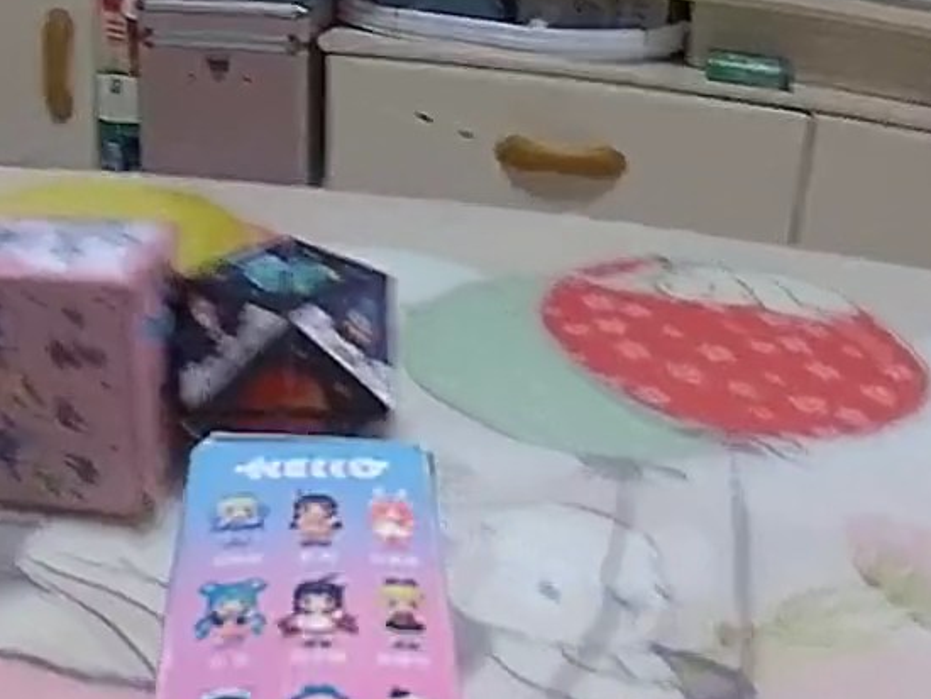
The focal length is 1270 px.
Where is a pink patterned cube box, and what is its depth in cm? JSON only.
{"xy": [31, 330], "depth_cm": 29.7}
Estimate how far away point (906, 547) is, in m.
0.315
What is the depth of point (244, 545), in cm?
13.9
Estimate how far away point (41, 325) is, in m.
0.296
